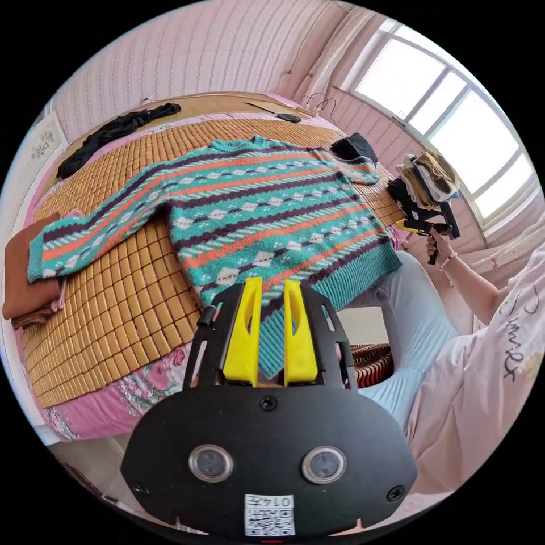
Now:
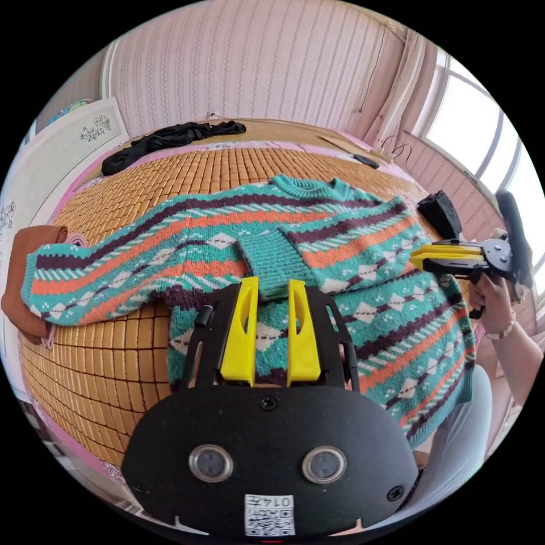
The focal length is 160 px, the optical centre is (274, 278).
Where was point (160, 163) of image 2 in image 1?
[118, 151]
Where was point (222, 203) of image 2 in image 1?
[181, 164]
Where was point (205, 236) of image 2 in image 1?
[177, 180]
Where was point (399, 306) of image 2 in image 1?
[301, 198]
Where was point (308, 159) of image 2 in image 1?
[236, 124]
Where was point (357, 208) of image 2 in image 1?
[271, 152]
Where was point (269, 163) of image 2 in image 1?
[205, 133]
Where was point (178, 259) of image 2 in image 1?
[165, 192]
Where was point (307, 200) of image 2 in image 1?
[235, 152]
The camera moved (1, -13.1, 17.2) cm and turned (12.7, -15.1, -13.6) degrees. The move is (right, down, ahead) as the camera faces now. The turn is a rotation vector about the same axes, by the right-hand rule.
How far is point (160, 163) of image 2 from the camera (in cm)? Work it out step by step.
In image 1: (118, 151)
Lens distortion: too large to triangulate
Depth by eye ≈ 39.0 cm
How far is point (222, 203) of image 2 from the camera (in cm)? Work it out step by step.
In image 1: (181, 164)
Lens distortion: too large to triangulate
Depth by eye ≈ 25.2 cm
